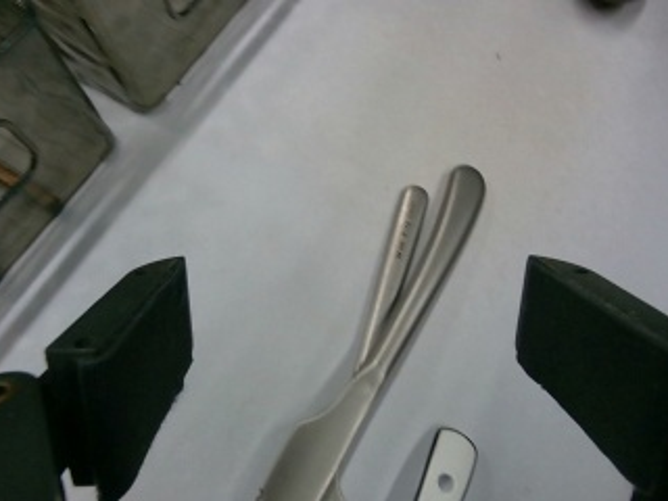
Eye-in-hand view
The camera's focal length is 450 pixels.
Please estimate how far the surface at <132, 441> lies from the surface at <69, 76>.
~6.1 inches
Let me know the depth of the surface at <82, 113>.
~7.2 inches
Let me know the depth of the surface at <122, 406>.
~2.7 inches
the depth at the surface at <280, 117>?
~8.9 inches
Say the depth of the surface at <132, 441>.
~2.8 inches
Tell me how far into the scene the surface at <499, 431> sits, measured from the camera.
~7.2 inches
What's nearer the camera in this picture, the surface at <362, 199> or the surface at <69, 76>?
the surface at <69, 76>
